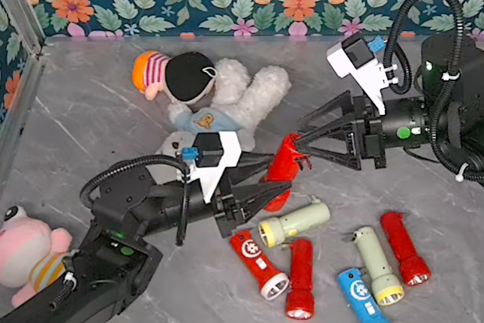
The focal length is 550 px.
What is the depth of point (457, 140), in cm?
58.6
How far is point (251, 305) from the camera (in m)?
0.87
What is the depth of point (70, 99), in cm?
112.9
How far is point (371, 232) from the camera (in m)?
0.92
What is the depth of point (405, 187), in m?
1.00
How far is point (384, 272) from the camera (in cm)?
86.3
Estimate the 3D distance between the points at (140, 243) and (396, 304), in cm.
44.6
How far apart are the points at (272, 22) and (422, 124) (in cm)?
65.1
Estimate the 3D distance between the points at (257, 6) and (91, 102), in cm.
40.3
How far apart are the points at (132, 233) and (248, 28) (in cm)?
70.1
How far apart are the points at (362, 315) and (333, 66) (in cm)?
42.4
